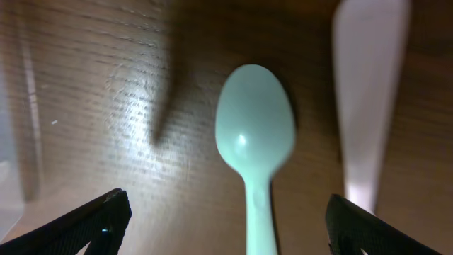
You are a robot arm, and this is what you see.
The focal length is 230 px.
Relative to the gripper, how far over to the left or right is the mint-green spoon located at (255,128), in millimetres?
14 mm to the right or so.
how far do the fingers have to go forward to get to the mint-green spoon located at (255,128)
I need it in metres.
That'd be 0.020 m.
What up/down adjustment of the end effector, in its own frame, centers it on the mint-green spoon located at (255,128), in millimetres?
Move 28 mm up.
